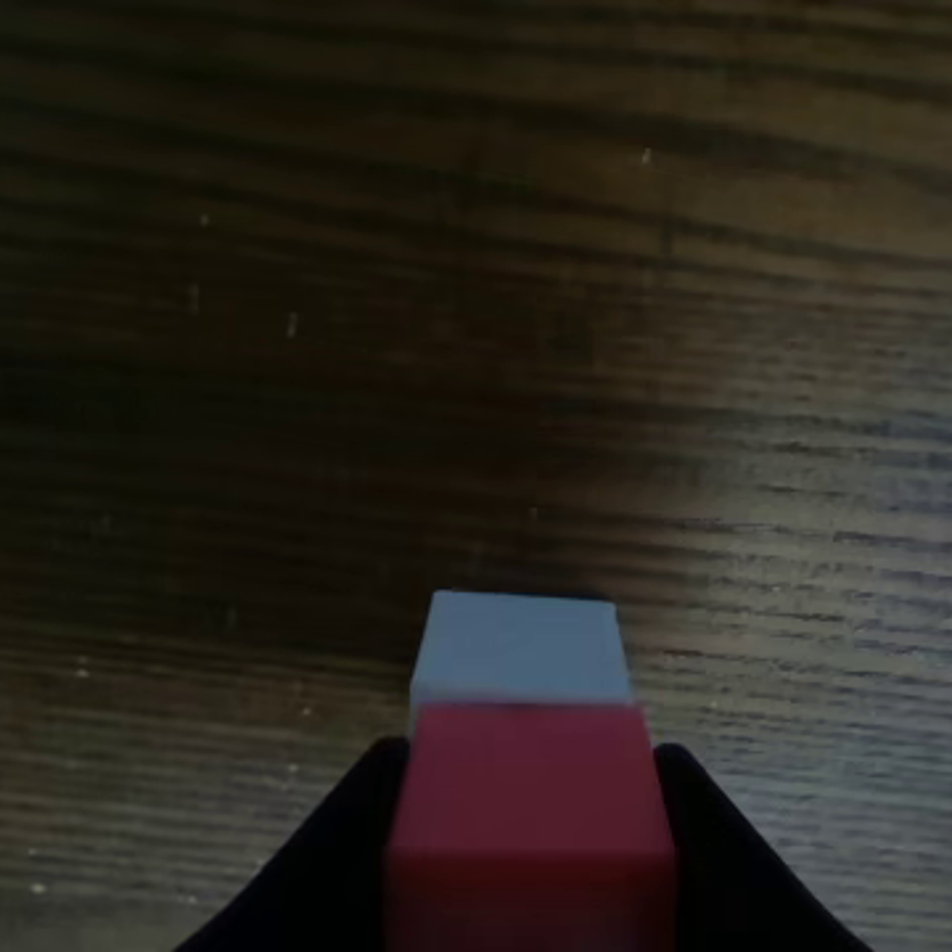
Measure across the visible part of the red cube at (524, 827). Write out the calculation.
Actual span ~ 2.5 cm
Opposite edges: (395, 827), (667, 827)
Apparent span = 667 - 395 = 272 px
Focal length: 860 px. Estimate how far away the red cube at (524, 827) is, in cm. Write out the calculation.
Distance = focal length * actual span / apparent span = 860 * 2.5 / 272 = 7.9 cm
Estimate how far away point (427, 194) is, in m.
0.108
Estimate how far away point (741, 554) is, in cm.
12.1
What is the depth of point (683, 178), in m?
0.107
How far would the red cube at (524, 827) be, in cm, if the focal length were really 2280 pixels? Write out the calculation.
Distance = focal length * actual span / apparent span = 2280 * 2.5 / 272 = 21.0 cm
